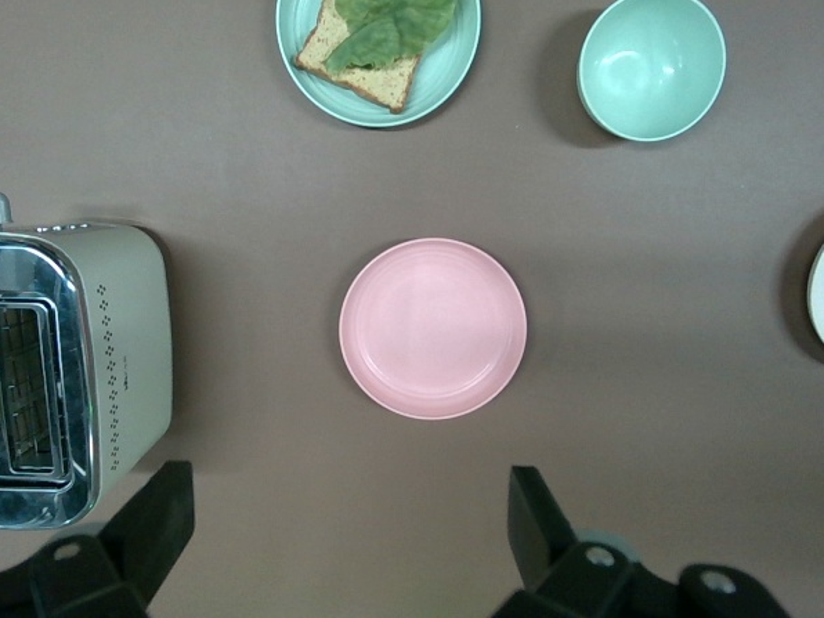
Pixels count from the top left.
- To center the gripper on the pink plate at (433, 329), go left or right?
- Right, that's it.
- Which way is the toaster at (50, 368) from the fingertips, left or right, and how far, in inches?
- From here, 10.2 in to the left.
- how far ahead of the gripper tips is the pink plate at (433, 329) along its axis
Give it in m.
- 0.428 m in the pointing direction.
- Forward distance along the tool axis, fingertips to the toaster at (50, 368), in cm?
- Roughly 26.0 cm ahead of the tips.
